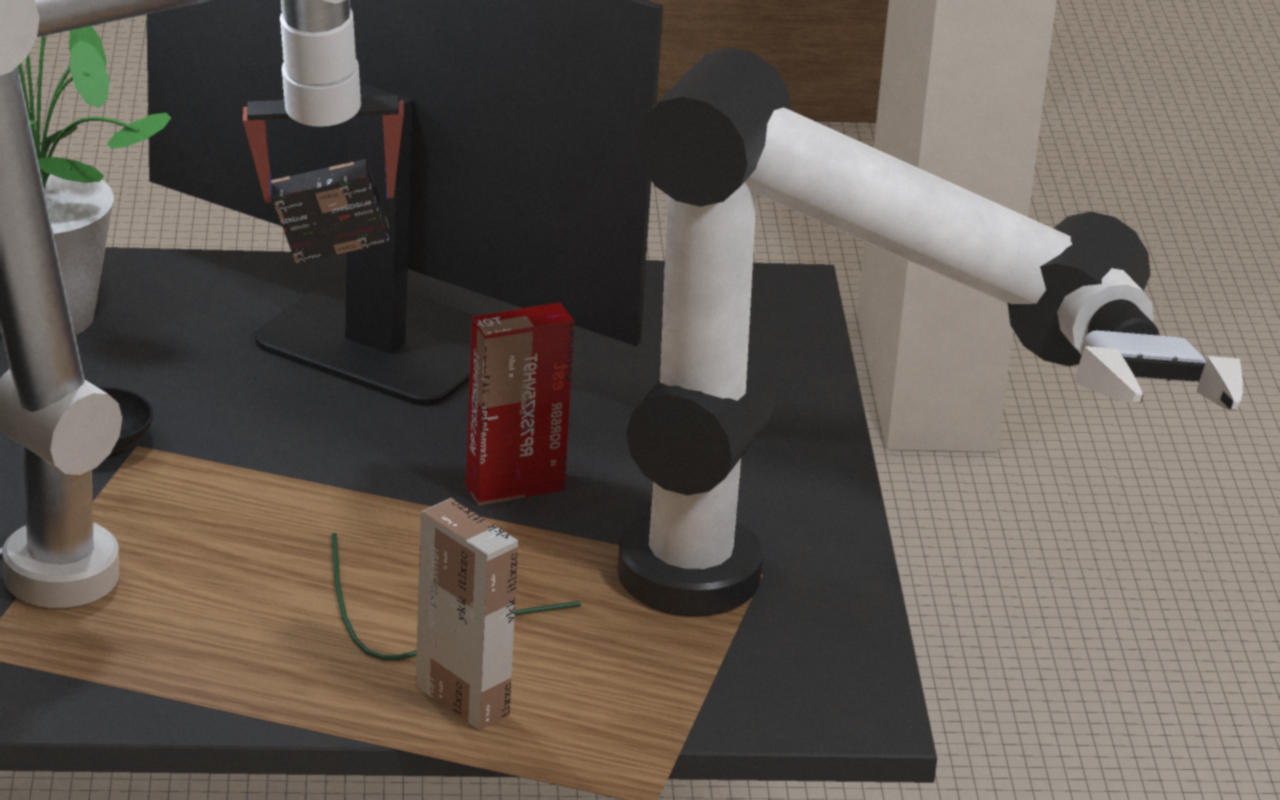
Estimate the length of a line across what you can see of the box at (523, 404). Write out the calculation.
Actual span: about 9.4 cm
Edge pixels: (469, 402), (569, 406)
Apparent span = sqrt((569 - 469)^2 + (406 - 402)^2) = 100 px
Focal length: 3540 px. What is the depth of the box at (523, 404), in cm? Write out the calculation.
Distance = focal length * actual span / apparent span = 3540 * 9.4 / 100 = 332.8 cm
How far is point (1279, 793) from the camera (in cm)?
411.5
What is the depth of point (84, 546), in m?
3.100
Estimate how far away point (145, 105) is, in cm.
545.7
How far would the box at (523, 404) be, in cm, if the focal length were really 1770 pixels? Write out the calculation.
Distance = focal length * actual span / apparent span = 1770 * 9.4 / 100 = 166.4 cm
